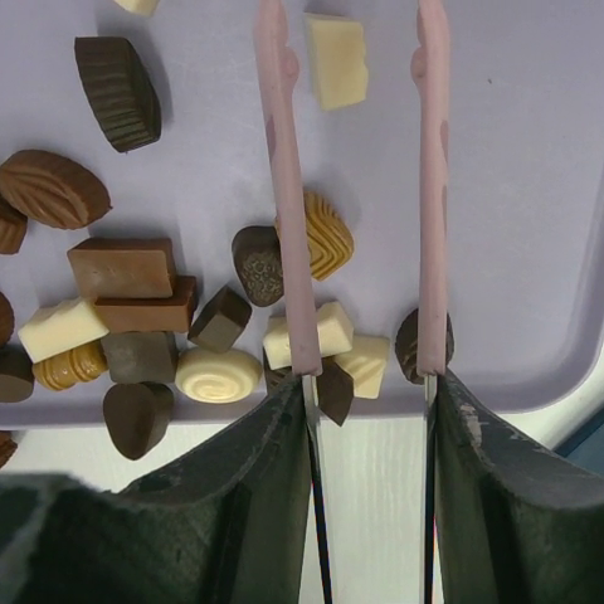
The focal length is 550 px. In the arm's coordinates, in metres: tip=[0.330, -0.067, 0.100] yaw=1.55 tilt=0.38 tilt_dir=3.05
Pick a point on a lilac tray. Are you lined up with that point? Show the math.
Lilac tray: at (560, 62)
Going straight down, the gripper lands at: (366, 247)
Gap right in the picture ≈ 0.070 m
Gap up in the picture ≈ 0.070 m
Picture right, in the arm's axes = (cos(yaw), sin(yaw)) = (cos(1.55), sin(1.55)) = (0.021, 1.000)
Picture up, in the arm's axes = (-sin(yaw), cos(yaw)) = (-1.000, 0.021)
Move = gap right * picture right + gap up * picture up = 0.070 * (0.021, 1.000) + 0.070 * (-1.000, 0.021) = (-0.069, 0.071) m
Goal = tip + move = (0.330, -0.067) + (-0.069, 0.071) = (0.261, 0.004) m
Length of the move = sqrt((-0.069)^2 + 0.071^2) = 0.099 m
Lined up (within 0.02 m)? 0.099 >= 0.02, so no
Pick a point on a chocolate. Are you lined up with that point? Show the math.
Chocolate: at (116, 82)
Going straight down, the gripper lands at: (366, 247)
Gap right in the picture ≈ -0.077 m
Gap up in the picture ≈ 0.067 m
Picture right, in the arm's axes = (cos(yaw), sin(yaw)) = (cos(1.55), sin(1.55)) = (0.021, 1.000)
Picture up, in the arm's axes = (-sin(yaw), cos(yaw)) = (-1.000, 0.021)
Move = gap right * picture right + gap up * picture up = -0.077 * (0.021, 1.000) + 0.067 * (-1.000, 0.021) = (-0.069, -0.076) m
Goal = tip + move = (0.330, -0.067) + (-0.069, -0.076) = (0.261, -0.143) m
Length of the move = sqrt((-0.069)^2 + (-0.076)^2) = 0.103 m
Lined up (within 0.02 m)? 0.103 >= 0.02, so no
